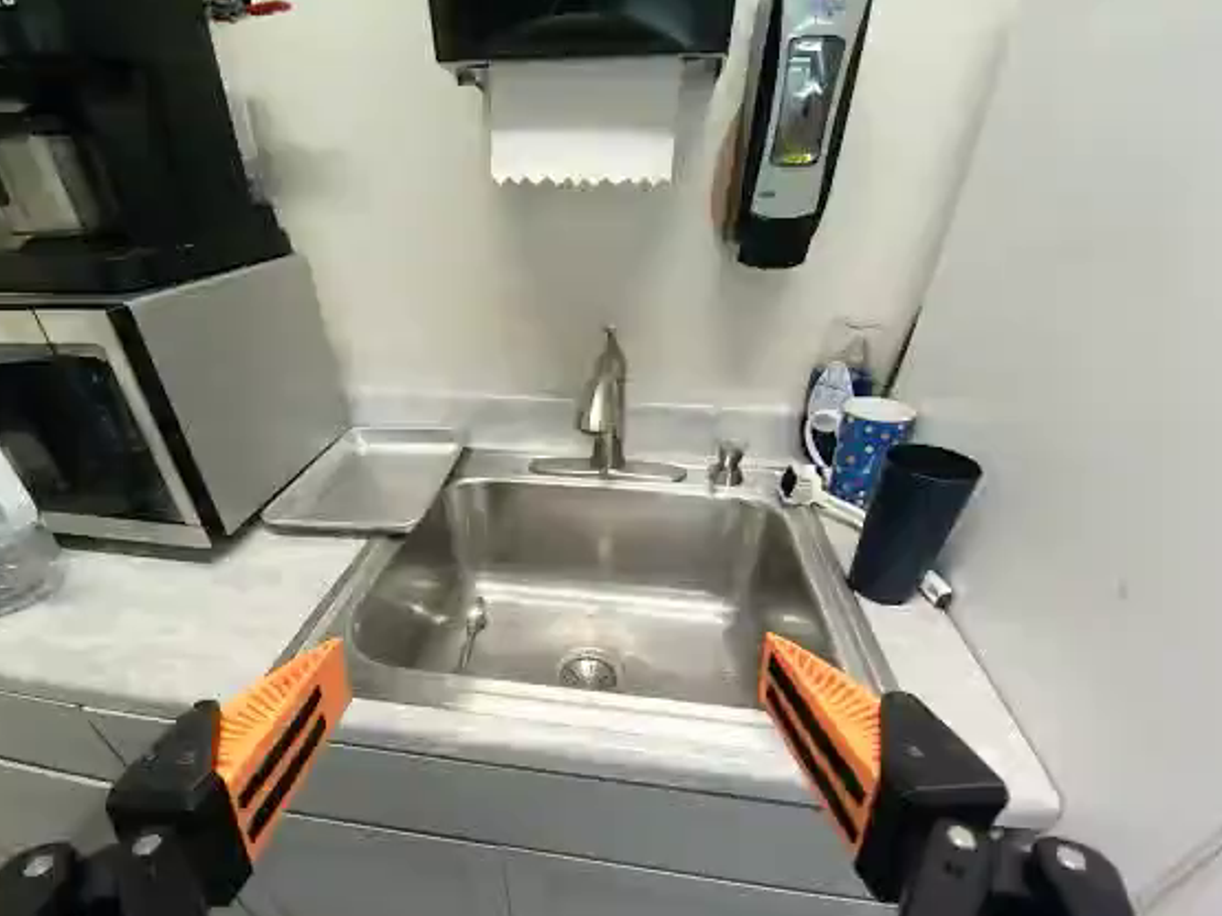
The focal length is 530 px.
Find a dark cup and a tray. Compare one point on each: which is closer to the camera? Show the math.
Dark cup: pixel (928, 485), depth ≈ 51.1 cm
Tray: pixel (379, 476), depth ≈ 86.4 cm
Compare the depths: 51.1 < 86.4
Answer: dark cup
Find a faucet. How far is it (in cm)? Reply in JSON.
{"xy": [604, 393], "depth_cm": 63.2}
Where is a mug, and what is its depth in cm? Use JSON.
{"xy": [873, 426], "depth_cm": 69.8}
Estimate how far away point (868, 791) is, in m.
0.118
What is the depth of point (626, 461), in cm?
90.2
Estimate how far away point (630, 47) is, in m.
0.498
